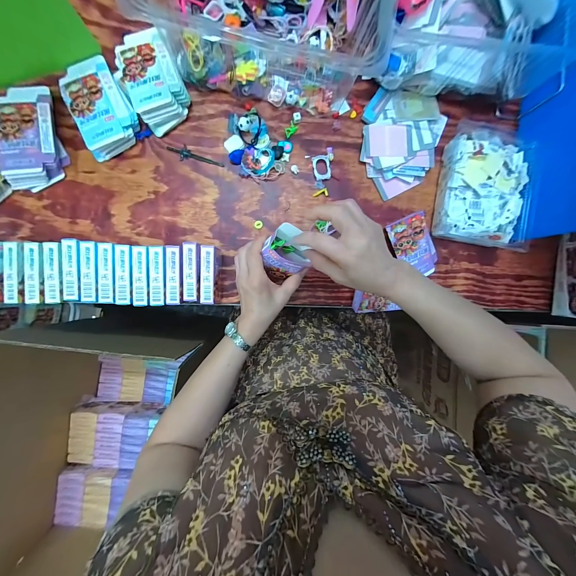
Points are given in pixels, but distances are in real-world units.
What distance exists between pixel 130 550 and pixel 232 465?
9.1cm

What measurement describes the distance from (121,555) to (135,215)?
0.447m

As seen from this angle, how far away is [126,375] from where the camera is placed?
30.47 inches

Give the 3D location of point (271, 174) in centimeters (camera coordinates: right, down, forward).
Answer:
(-3.1, -21.0, 46.4)

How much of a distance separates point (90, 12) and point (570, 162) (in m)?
0.905

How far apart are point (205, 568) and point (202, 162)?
515 millimetres

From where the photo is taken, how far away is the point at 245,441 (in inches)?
9.03

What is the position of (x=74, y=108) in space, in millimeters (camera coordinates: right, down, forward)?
(-353, -298, 416)

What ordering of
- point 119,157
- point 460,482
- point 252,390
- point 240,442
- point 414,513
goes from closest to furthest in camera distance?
point 414,513 → point 460,482 → point 240,442 → point 252,390 → point 119,157

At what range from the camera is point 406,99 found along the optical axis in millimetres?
488

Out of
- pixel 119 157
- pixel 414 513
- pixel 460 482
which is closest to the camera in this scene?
pixel 414 513

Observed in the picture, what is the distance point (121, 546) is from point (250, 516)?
0.376ft

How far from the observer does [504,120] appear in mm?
517

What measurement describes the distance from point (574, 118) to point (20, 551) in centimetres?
142.6

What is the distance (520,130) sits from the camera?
1.696ft

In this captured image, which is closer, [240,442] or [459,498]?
[459,498]

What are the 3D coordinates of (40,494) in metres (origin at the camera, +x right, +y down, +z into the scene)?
(-0.585, 0.489, 0.594)

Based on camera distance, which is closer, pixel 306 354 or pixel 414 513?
pixel 414 513

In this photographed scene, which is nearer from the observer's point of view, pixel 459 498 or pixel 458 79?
pixel 459 498

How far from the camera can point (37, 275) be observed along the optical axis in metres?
0.379

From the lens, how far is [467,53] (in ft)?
1.372

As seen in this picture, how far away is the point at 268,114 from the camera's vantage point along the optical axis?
47.1 centimetres

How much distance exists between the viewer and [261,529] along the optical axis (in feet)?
0.567
